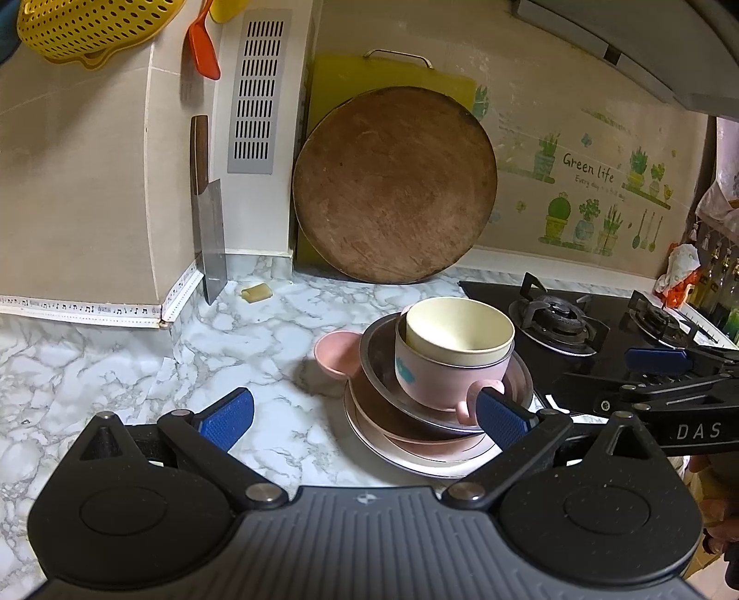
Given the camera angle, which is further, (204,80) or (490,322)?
(204,80)

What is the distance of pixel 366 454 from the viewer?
1.077 feet

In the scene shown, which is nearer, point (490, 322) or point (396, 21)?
point (490, 322)

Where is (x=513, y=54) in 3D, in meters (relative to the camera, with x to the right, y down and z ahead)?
(0.337, -0.573, 0.575)

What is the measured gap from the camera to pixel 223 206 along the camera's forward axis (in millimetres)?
556

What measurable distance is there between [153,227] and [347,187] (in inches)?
12.99

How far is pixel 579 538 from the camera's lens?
0.040 m

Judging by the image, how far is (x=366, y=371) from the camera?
313mm

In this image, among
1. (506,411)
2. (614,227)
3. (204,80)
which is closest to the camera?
(506,411)

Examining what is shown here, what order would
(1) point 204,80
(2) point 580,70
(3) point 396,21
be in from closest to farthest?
(1) point 204,80 → (3) point 396,21 → (2) point 580,70

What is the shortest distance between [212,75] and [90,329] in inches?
14.79

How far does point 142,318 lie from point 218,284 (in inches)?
7.83

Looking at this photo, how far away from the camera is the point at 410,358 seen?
0.316 meters

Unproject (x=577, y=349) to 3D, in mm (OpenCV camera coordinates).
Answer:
(378, 75, 530)

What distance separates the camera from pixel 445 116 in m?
0.516

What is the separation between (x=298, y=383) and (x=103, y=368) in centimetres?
27.1

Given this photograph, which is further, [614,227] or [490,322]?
[614,227]

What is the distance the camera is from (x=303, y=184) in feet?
1.799

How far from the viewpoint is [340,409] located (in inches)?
14.96

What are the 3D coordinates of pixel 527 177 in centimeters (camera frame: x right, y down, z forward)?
(39.2, -31.3, 72.9)

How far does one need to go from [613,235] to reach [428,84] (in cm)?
71.1

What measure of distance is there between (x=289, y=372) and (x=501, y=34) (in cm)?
81.1

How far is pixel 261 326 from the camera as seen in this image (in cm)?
50.2
